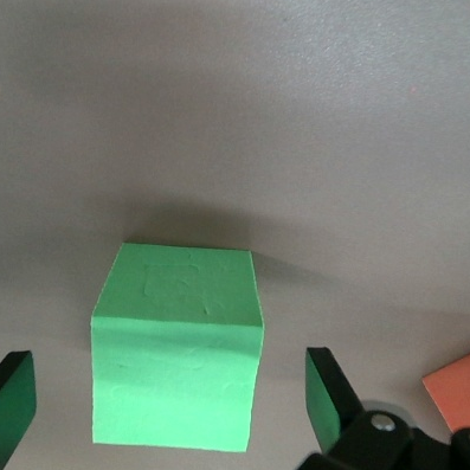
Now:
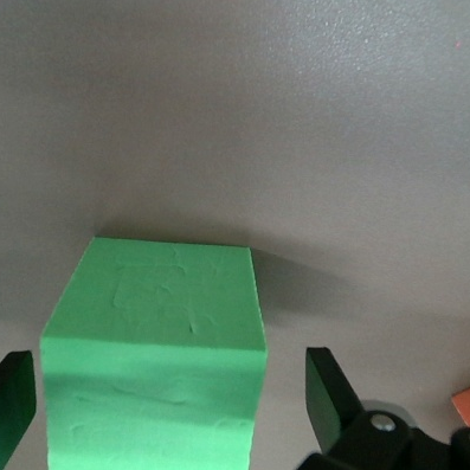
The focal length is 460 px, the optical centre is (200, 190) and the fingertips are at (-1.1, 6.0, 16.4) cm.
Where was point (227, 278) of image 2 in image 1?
[233, 274]
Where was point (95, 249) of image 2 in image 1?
[125, 252]
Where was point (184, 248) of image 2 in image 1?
[197, 251]
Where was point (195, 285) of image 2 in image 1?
[208, 280]
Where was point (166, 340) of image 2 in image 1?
[187, 319]
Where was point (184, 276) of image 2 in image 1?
[198, 273]
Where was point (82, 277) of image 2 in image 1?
[117, 274]
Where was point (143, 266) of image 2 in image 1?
[165, 266]
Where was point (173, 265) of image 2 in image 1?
[189, 265]
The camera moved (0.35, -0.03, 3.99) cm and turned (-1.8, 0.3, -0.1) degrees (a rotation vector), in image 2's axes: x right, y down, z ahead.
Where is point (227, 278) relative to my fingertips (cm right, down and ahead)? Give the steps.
Match in image 1: (233, 274)
Lens distortion: small
With the camera's turn undone = (233, 274) rotated by (1.8, -0.3, 0.1) degrees = (230, 259)
Disparity in y = 259 - 278 = -19 px
Pixels from centre = 259 - 190 = 69 px
Depth = (focal length * move down - pixels from centre * move ahead) / disparity = (460 * (-0.03) - 69 * 3.99) / (-19) = (-13.8 - 275.31) / (-19) = -289.11 / (-19) = 15.2 cm
Right of the camera = (x - centre x) * depth / focal length = (227 - 200) * 15.2 / 460 = 0.9 cm
Down from the camera = (y - centre y) * depth / focal length = (278 - 190) * 15.2 / 460 = 2.9 cm
Offset = (right, down, depth) - fingertips = (0.9, 2.9, 15.2) - (-1.1, 6.0, 16.4) = (2.0, -3.1, -1.2) cm
Between the fingers? no
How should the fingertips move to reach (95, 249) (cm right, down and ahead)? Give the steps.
Match in image 1: (125, 252)
Lens distortion: small
With the camera's turn undone = (125, 252) rotated by (1.8, -0.3, 0.1) degrees = (123, 237)
Disparity in x = 123 - 95 = 28 px
Pixels from centre = 123 - 200 = -77 px
Depth = (focal length * move right - pixels from centre * move ahead) / disparity = (460 * 0.35 - (-77) * 3.99) / 28 = (161 - (-307.23)) / 28 = 468.23 / 28 = 16.7 cm
Right of the camera = (x - centre x) * depth / focal length = (95 - 200) * 16.7 / 460 = -3.8 cm
Down from the camera = (y - centre y) * depth / focal length = (249 - 190) * 16.7 / 460 = 2.1 cm
Offset = (right, down, depth) - fingertips = (-3.8, 2.1, 16.7) - (-1.1, 6.0, 16.4) = (-2.7, -3.9, 0.3) cm
Between the fingers? no
